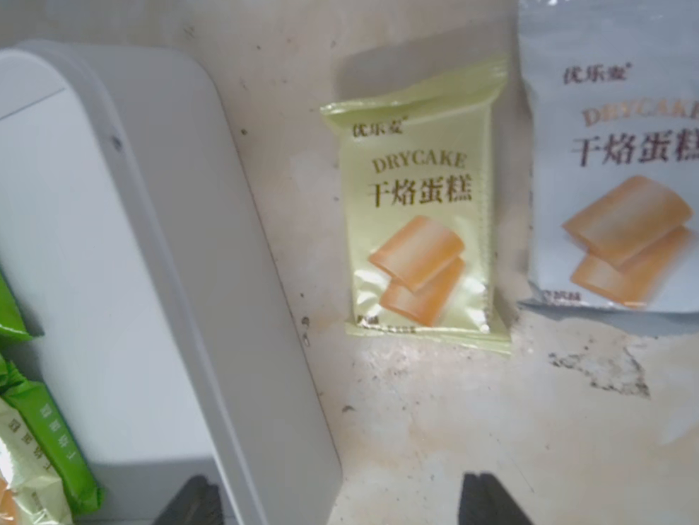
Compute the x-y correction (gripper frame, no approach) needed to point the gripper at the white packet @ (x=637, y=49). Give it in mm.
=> 72 to the right; 67 up
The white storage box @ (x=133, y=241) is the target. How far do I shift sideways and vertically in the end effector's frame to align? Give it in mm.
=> 54 to the left; 26 up
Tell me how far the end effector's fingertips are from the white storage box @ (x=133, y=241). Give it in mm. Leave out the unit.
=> 73
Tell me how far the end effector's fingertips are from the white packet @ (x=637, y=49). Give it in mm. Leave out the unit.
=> 115
